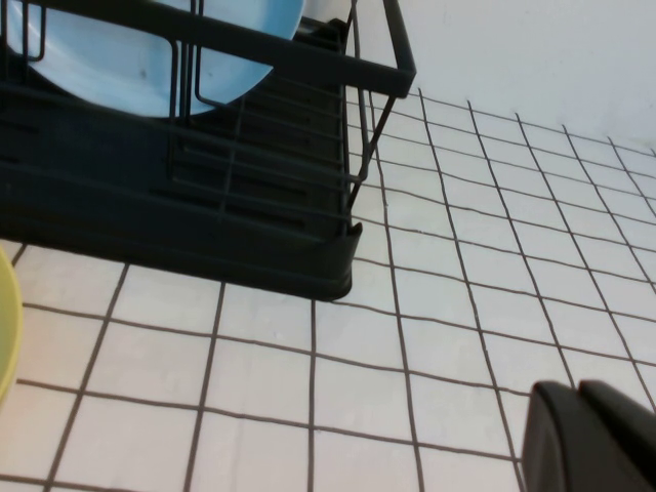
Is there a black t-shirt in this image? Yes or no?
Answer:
No
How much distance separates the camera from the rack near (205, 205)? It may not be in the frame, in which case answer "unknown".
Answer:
28.9 cm
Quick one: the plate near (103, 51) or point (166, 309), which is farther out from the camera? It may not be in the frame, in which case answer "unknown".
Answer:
The plate near (103, 51)
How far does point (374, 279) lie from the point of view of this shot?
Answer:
29.7 cm
